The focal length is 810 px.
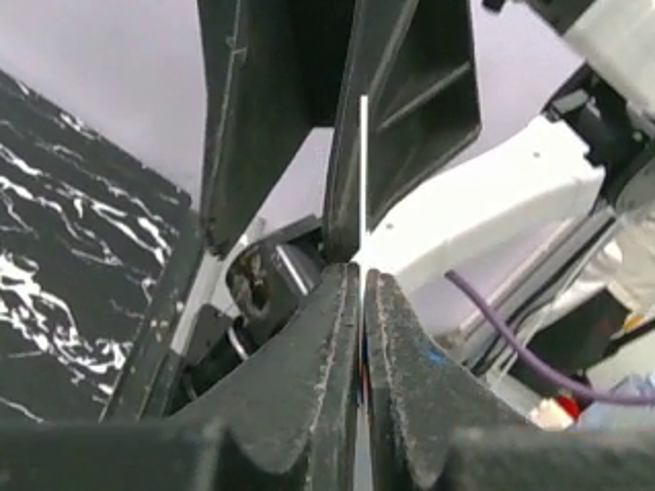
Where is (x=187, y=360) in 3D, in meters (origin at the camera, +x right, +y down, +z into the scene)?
(-0.098, 0.081, 0.583)

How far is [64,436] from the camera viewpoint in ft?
0.11

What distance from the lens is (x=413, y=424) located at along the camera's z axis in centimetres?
7.8

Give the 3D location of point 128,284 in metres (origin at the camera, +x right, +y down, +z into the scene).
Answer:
(-0.148, 0.028, 0.612)

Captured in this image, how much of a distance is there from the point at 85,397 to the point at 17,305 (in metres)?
0.08

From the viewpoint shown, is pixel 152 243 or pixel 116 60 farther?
pixel 116 60

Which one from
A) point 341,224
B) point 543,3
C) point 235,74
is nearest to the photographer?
point 341,224

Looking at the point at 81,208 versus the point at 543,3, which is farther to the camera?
the point at 81,208

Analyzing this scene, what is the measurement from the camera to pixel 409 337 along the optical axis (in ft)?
0.34

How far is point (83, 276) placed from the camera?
586 mm

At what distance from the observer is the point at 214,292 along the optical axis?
2.243 ft

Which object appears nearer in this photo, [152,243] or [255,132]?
[255,132]

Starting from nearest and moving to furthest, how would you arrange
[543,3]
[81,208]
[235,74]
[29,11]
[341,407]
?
1. [341,407]
2. [235,74]
3. [543,3]
4. [81,208]
5. [29,11]

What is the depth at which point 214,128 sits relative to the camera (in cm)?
22.7

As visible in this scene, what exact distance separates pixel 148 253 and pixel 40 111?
6.77 inches

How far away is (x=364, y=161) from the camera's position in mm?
211

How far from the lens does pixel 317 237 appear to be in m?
0.52

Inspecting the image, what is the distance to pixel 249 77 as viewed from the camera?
9.27 inches

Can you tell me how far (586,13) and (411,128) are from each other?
19.2 cm

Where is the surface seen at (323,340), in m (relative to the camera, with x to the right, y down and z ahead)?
(0.000, 0.012, 0.105)

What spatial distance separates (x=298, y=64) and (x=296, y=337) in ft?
0.59

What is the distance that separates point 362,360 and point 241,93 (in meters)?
0.14

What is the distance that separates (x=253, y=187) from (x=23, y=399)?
29.3 cm
